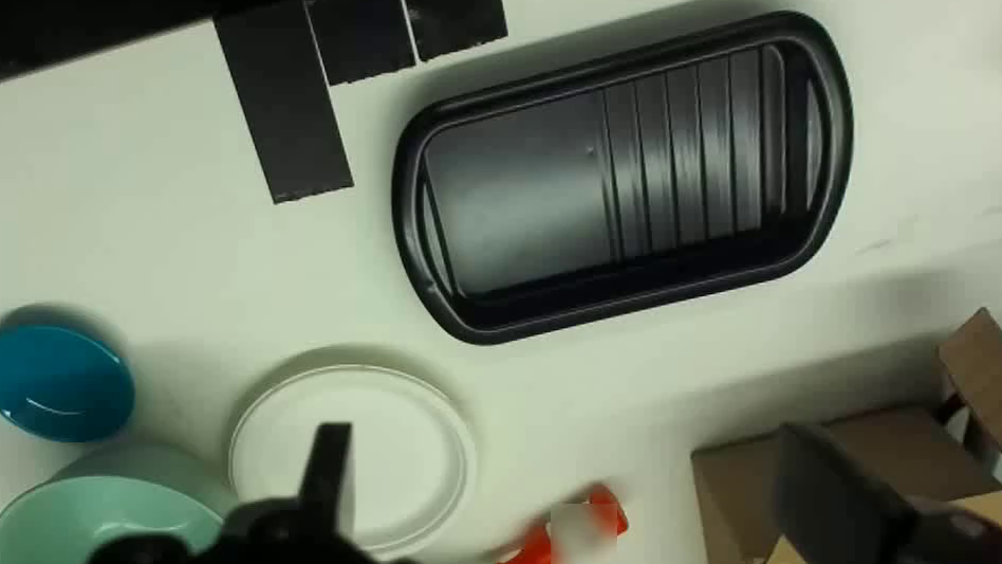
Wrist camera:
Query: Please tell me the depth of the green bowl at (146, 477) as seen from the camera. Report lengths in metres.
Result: 0.466 metres
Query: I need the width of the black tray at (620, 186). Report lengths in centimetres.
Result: 15.0 centimetres
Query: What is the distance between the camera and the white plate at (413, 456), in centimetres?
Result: 55.7 centimetres
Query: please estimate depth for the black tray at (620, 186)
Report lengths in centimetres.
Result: 45.9 centimetres
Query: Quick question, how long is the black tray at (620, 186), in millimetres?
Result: 256 millimetres
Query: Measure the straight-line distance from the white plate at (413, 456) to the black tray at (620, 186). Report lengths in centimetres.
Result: 23.3 centimetres
